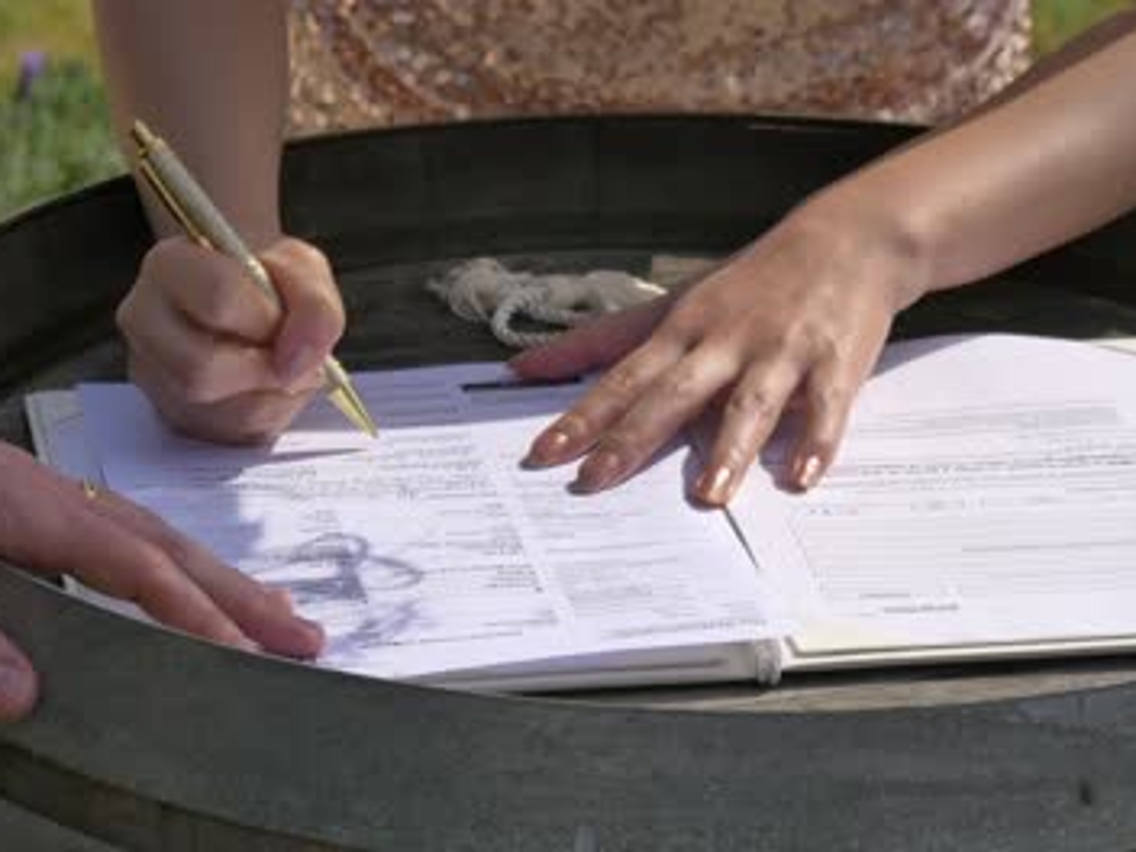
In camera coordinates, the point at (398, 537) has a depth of 4.3ft.
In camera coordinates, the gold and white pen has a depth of 4.4ft.
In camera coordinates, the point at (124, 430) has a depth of 4.6ft.
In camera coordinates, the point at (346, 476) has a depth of 4.4ft.
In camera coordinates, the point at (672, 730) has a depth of 3.6ft.
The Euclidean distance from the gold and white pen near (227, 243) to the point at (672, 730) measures 1.1ft.
